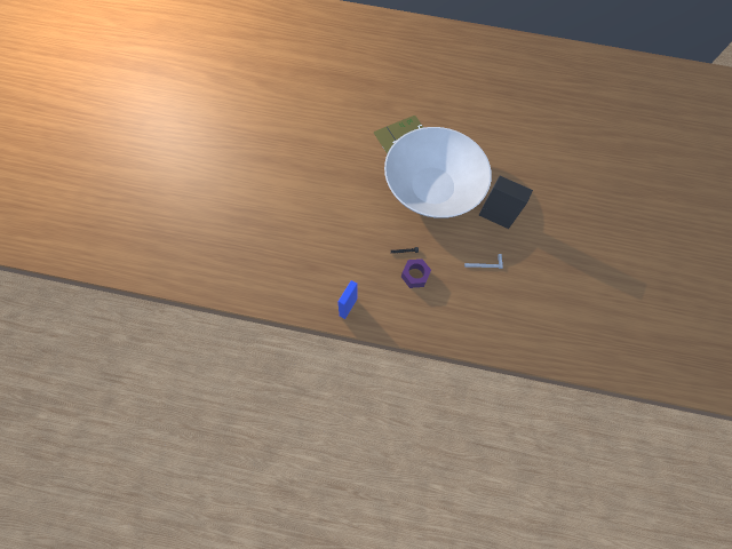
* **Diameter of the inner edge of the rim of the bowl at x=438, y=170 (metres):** 0.165
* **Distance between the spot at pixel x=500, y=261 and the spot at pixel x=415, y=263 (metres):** 0.137
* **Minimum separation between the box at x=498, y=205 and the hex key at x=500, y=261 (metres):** 0.050
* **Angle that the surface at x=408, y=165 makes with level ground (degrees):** 35
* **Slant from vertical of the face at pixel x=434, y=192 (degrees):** 90
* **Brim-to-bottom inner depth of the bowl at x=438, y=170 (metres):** 0.044
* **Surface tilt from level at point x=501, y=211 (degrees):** 90
